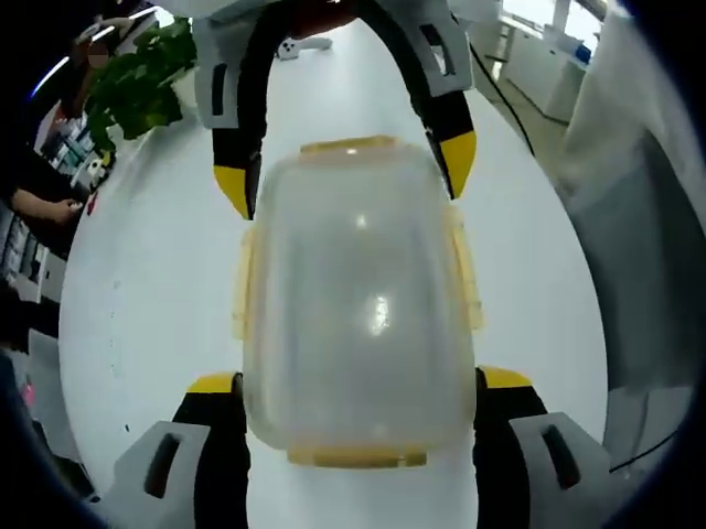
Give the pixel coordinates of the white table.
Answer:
[143, 287]

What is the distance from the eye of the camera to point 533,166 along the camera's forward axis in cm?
20.9

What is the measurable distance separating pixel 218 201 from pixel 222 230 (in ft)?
0.149

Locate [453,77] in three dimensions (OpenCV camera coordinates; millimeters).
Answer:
(42, -82, 71)

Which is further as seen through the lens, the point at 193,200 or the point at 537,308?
the point at 193,200

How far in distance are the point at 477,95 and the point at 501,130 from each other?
10.0 cm

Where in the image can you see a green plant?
[138, 88]

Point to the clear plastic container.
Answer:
[359,299]

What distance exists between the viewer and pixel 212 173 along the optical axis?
0.247 meters

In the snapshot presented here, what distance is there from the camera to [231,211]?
0.219m

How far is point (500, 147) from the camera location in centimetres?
22.2

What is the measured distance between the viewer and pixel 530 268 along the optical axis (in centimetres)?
16.9

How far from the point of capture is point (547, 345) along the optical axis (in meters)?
0.144

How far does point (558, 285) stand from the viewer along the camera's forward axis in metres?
0.160

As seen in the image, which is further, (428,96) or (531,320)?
(531,320)

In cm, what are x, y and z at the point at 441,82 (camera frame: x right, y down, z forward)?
(3.6, -8.0, 7.4)

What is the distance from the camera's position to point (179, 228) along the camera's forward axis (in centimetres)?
22.1

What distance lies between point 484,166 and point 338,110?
0.655 ft

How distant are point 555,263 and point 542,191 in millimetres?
90

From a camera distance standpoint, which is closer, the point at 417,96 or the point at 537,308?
the point at 417,96
